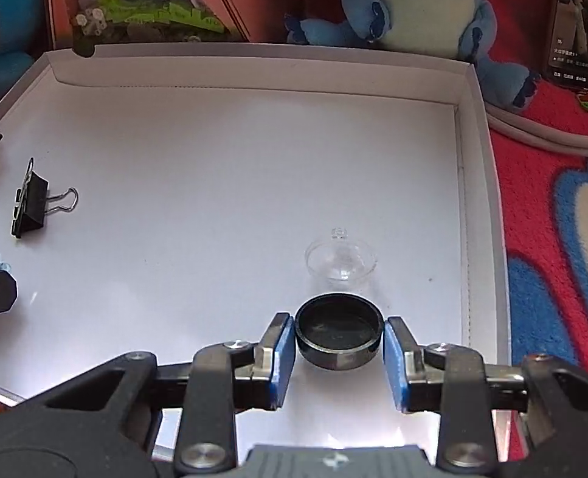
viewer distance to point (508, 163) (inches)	9.1
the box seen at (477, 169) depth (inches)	8.0
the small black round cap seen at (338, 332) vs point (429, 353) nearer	point (429, 353)
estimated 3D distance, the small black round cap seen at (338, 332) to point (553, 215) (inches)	5.4
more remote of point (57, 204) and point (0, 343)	point (57, 204)
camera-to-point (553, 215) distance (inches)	8.2
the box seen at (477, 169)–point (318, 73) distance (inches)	4.4
